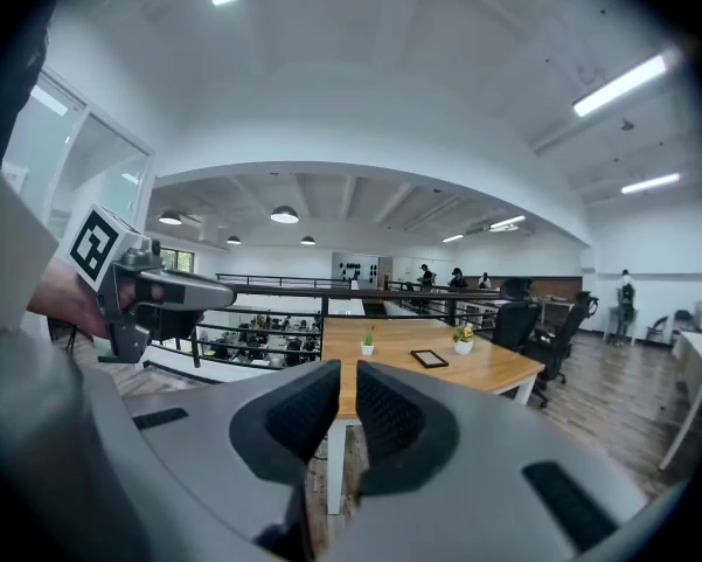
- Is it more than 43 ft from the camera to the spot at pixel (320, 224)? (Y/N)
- N
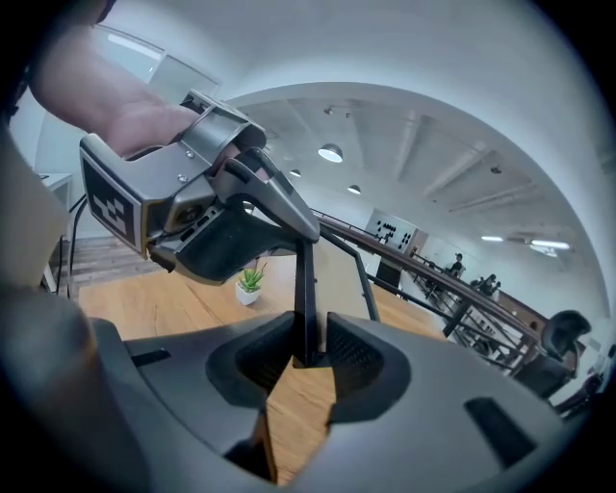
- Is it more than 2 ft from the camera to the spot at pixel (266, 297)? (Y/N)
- N
